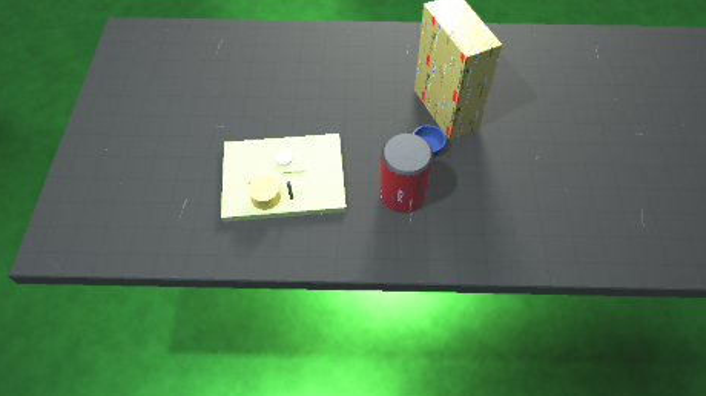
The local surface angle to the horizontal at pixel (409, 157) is 0 degrees.
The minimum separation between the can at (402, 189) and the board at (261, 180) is 5.4 centimeters.
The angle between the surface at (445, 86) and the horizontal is 90 degrees.
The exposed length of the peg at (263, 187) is 2.6 centimeters.
